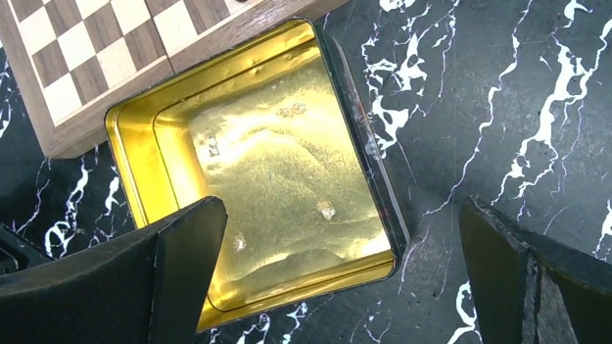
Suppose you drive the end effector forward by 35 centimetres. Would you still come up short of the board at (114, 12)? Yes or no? No
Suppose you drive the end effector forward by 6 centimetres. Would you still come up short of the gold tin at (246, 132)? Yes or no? Yes
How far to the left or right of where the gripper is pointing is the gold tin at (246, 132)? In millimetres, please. Left 79 millimetres
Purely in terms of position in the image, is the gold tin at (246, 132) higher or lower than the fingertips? Higher
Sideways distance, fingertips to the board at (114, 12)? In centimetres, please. Left 18.1 centimetres
